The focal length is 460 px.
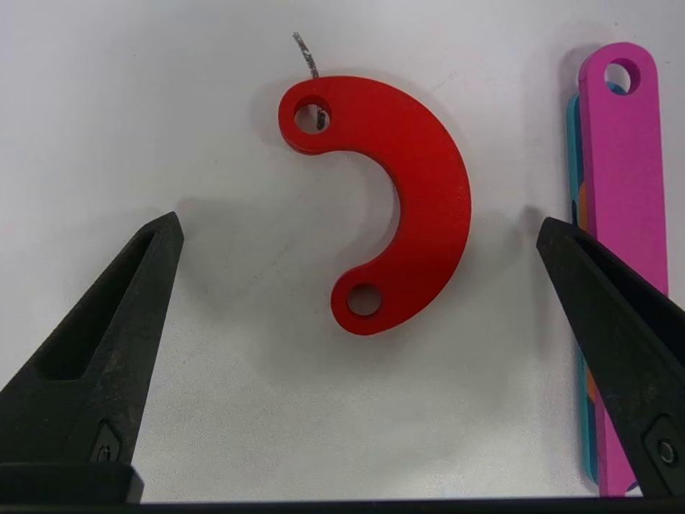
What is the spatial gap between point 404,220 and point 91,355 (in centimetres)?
7.9

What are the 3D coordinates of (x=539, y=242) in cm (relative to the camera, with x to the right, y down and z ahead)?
(5.4, -0.4, 12.8)

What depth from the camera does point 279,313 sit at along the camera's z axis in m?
0.127

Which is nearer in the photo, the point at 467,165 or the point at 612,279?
the point at 612,279

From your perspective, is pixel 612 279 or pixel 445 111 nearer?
pixel 612 279

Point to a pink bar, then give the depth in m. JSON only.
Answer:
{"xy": [623, 215], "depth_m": 0.125}

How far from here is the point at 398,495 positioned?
5.29 inches

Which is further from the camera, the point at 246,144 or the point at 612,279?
the point at 246,144

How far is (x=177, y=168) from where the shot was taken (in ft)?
0.398

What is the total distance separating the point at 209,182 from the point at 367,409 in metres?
0.077

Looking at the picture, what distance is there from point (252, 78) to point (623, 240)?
0.357 ft

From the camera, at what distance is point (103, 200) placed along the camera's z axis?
0.121 meters

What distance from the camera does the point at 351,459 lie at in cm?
13.2

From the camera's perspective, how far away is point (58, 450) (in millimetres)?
63

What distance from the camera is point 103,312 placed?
0.283 feet

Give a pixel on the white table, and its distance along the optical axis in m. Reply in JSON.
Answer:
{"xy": [92, 107], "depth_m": 0.118}

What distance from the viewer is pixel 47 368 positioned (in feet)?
0.243

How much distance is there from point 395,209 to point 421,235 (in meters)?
0.010

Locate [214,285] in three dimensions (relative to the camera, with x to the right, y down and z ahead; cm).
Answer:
(-3.5, 0.8, 12.5)
